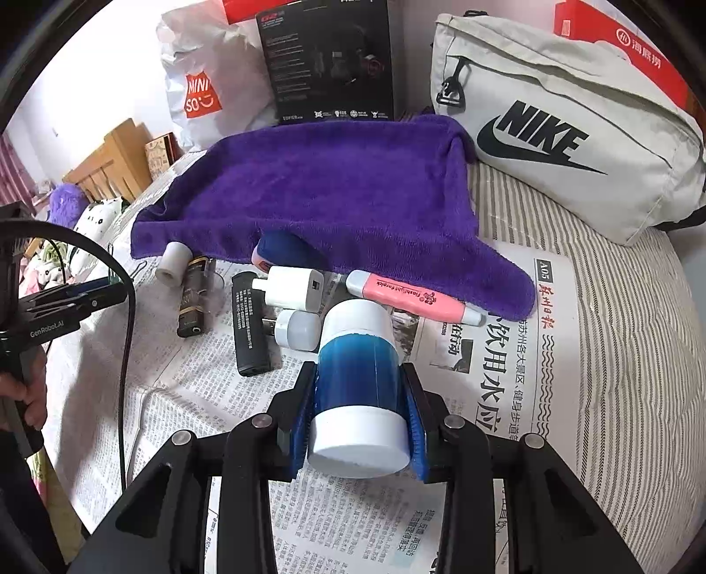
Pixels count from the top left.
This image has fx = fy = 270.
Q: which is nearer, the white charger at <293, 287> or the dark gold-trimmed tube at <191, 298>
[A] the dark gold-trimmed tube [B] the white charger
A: B
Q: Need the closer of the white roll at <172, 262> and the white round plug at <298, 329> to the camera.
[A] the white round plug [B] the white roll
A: A
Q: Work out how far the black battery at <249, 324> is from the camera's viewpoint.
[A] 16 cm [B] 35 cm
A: A
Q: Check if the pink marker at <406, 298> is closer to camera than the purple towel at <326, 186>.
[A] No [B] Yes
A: B
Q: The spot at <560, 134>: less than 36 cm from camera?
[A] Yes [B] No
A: A
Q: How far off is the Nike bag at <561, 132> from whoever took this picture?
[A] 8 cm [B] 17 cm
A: B
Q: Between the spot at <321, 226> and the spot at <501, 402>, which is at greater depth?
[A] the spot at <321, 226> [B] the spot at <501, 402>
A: A
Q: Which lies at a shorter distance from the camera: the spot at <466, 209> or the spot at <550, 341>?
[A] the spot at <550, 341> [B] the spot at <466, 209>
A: A
